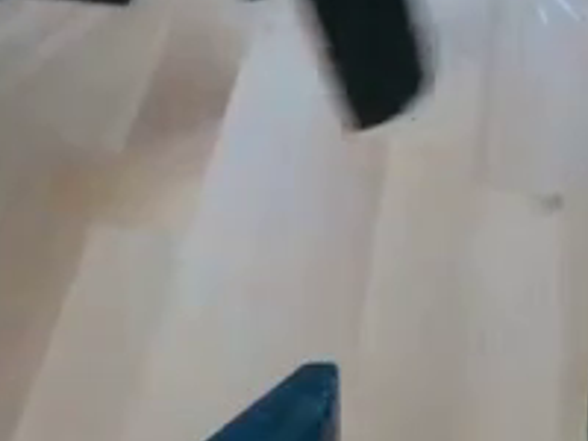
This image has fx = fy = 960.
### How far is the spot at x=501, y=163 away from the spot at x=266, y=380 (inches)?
7.2 in

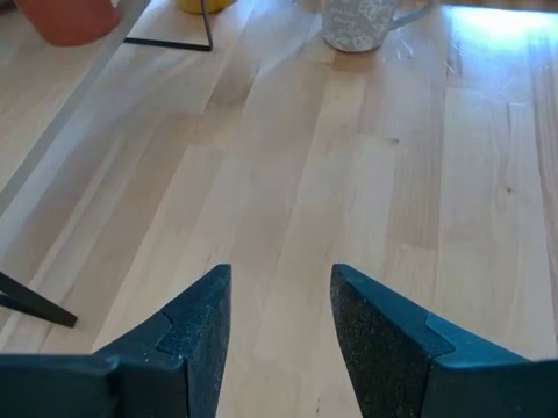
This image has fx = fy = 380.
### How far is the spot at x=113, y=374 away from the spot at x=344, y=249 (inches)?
13.9 in

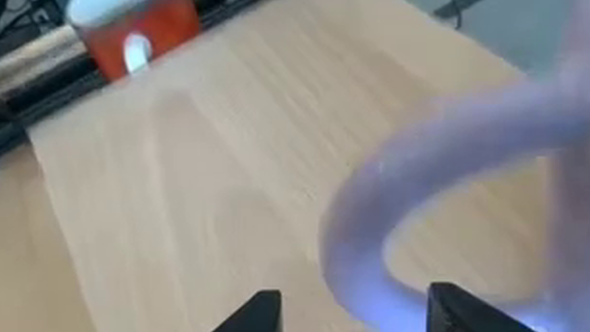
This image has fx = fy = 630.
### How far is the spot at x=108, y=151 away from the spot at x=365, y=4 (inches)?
5.8 in

